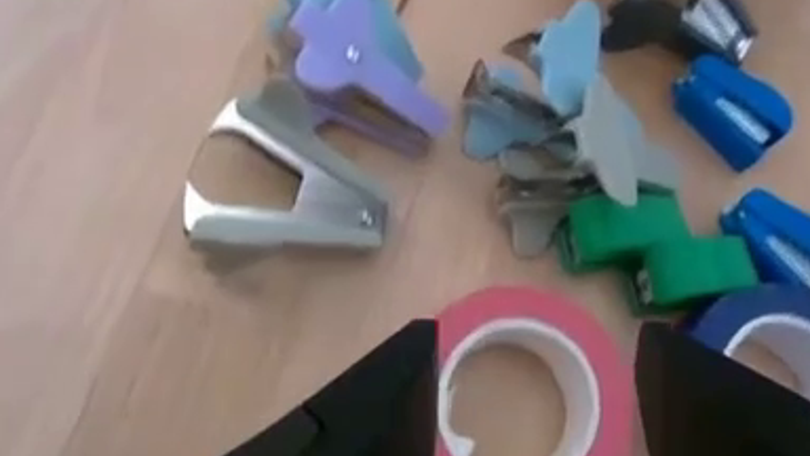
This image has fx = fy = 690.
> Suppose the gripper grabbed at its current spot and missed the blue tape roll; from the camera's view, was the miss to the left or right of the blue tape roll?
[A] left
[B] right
A
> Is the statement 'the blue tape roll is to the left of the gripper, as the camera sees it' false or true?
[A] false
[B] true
A
